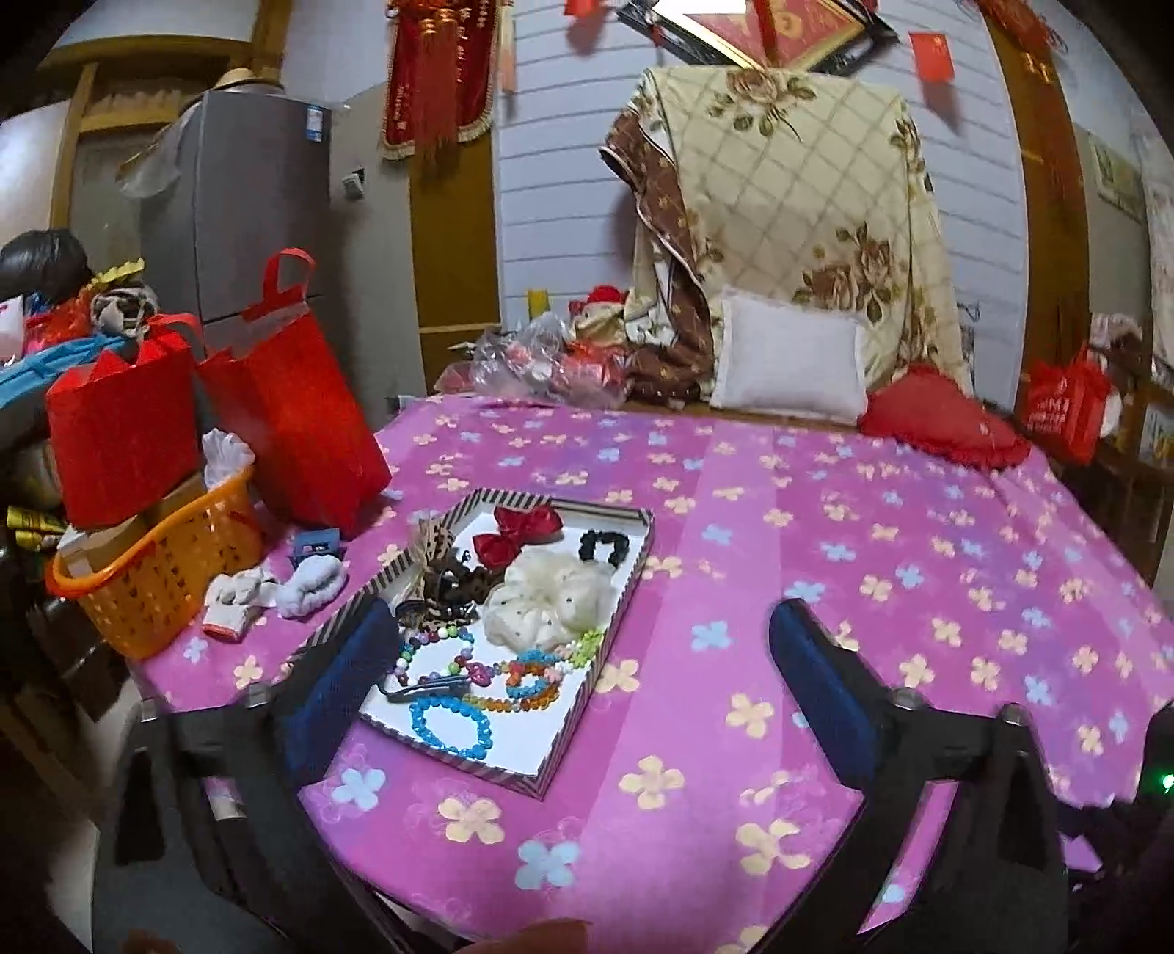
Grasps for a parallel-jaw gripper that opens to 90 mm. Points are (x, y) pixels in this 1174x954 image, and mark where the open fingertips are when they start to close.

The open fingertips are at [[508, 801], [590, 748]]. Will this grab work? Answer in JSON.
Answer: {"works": false, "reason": "slips"}

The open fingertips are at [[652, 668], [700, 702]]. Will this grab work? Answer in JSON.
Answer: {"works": false, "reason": "misses"}

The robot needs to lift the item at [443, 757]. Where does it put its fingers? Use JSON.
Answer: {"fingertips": [[548, 728], [581, 771]]}

